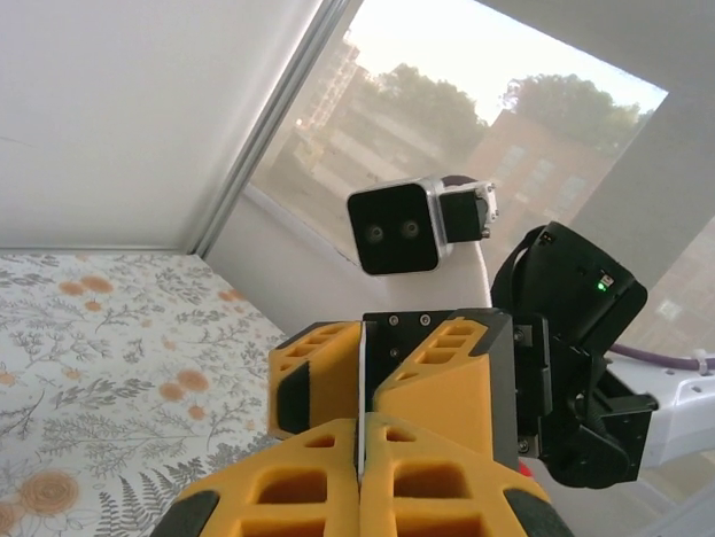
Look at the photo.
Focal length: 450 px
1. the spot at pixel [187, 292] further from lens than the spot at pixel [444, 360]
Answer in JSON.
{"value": true}
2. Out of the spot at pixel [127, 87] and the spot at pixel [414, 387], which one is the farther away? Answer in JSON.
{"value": "spot at pixel [127, 87]"}
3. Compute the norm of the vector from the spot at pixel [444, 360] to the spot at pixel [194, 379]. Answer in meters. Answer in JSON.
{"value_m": 0.499}
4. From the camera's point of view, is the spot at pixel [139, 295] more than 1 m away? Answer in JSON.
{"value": false}
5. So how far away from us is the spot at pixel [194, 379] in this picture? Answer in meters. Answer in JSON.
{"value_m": 0.566}
